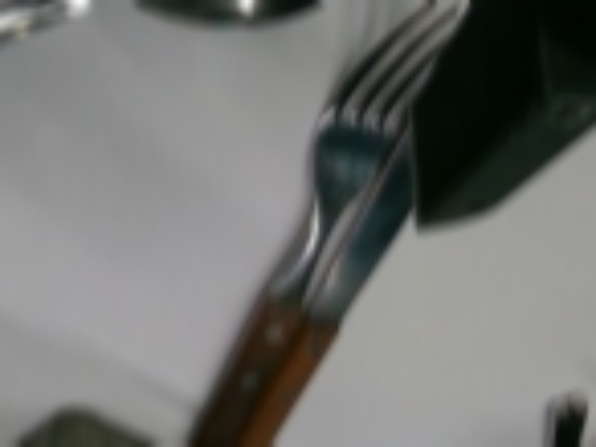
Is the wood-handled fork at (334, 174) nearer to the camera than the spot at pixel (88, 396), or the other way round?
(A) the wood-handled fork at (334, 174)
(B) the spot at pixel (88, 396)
A
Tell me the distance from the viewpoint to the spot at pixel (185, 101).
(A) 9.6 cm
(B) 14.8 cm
B
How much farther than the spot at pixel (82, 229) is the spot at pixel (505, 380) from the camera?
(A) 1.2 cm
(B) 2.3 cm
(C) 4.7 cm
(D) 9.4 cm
D
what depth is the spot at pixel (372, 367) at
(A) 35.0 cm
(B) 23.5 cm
B
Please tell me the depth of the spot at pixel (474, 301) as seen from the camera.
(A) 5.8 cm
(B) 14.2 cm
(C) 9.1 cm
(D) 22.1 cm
D
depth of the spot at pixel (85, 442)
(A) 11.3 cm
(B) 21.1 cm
B
